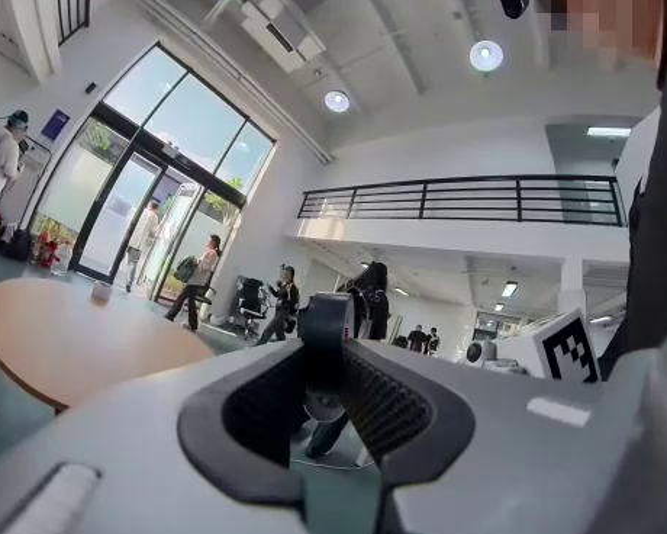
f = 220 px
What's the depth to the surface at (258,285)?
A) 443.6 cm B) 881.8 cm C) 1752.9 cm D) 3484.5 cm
A) 443.6 cm
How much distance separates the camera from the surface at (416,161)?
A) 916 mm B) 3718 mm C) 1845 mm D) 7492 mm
B) 3718 mm
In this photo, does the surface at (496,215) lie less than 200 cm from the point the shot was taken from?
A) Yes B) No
B) No
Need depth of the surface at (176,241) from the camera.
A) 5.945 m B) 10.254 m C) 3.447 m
C) 3.447 m
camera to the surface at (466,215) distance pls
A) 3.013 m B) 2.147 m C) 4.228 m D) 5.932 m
A) 3.013 m
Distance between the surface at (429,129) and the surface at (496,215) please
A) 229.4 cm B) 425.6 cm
A) 229.4 cm
